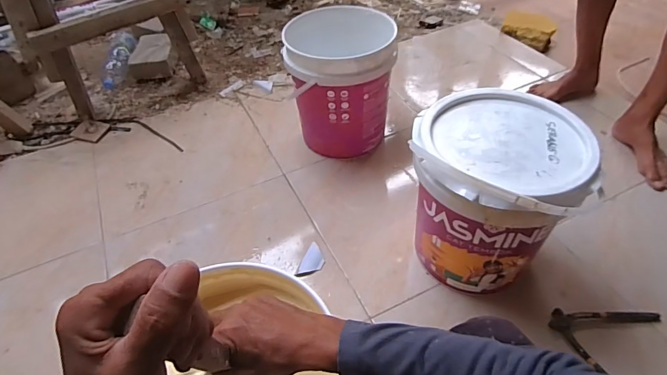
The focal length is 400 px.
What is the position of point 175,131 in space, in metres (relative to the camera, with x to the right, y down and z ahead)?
(-0.508, -0.179, 1.300)

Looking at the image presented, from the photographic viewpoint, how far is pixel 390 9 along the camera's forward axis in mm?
1856

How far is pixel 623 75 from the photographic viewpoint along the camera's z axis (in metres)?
1.430

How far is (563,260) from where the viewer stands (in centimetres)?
91.7

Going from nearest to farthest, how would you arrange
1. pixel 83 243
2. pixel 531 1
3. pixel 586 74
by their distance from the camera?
pixel 83 243 < pixel 586 74 < pixel 531 1

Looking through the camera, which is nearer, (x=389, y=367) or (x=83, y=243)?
(x=389, y=367)

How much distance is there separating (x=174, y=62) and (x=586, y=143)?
1.353 meters

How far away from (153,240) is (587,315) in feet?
3.248

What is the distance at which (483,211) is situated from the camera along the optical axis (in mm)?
651

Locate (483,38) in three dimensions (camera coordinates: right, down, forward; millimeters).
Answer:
(612, -608, 1647)

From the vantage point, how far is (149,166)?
3.916 feet

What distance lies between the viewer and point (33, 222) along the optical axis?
1.064 metres

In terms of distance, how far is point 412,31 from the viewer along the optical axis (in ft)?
5.627

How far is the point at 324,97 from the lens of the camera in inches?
39.81

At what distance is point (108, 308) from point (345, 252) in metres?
0.764

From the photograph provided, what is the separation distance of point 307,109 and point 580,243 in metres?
0.753

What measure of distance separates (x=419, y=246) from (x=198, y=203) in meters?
0.593

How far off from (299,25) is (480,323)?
84.2 cm

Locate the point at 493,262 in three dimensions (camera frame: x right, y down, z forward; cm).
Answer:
(30.4, 14.3, 76.7)

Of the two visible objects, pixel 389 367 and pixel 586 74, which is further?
pixel 586 74

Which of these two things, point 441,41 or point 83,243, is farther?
point 441,41

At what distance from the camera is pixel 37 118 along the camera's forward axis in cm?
136.6

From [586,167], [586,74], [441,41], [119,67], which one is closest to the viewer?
[586,167]
